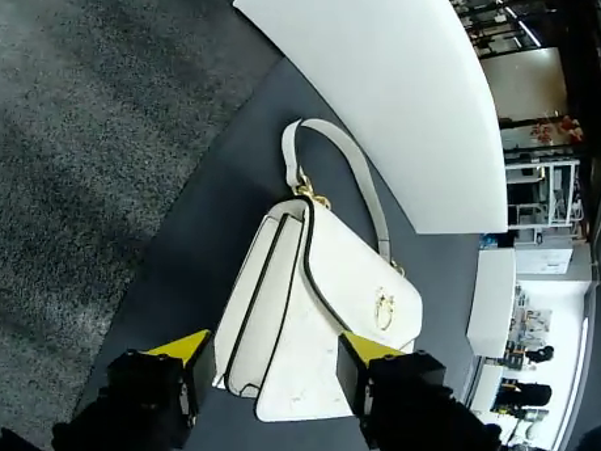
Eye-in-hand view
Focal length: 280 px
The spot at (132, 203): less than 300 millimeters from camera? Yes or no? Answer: Yes
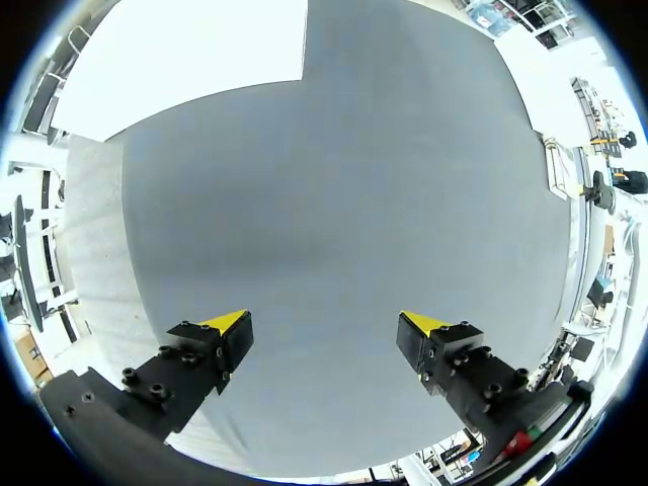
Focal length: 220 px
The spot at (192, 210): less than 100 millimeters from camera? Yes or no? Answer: No
